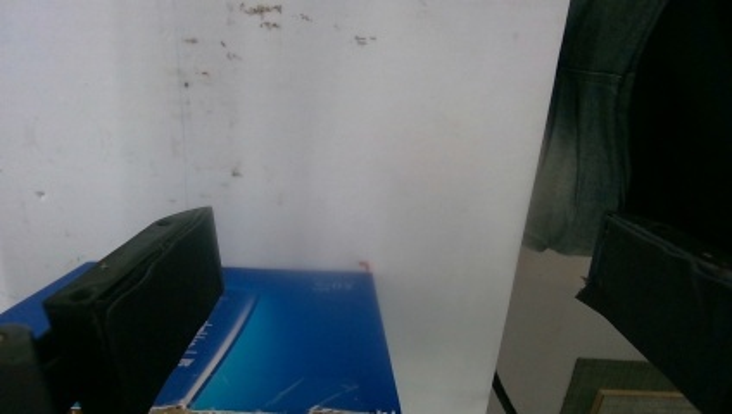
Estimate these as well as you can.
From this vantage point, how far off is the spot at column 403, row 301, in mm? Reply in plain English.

Looking through the camera, the spot at column 403, row 301 is about 355 mm away.

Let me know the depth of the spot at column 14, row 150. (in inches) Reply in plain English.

The distance from the camera to the spot at column 14, row 150 is 11.3 in.

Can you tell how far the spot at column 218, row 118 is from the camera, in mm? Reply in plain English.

The camera sees the spot at column 218, row 118 at a depth of 294 mm.

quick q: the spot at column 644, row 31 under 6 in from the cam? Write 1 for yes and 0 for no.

0

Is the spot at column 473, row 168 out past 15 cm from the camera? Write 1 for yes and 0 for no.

1

